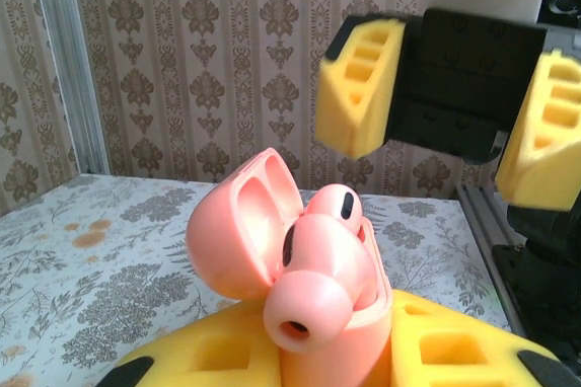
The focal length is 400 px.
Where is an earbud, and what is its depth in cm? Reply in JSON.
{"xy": [327, 282], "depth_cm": 5.7}
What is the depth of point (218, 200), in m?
0.065
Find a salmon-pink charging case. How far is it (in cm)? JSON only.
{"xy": [238, 225], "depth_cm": 6.1}
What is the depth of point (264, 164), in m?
0.083
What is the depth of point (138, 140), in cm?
79.5
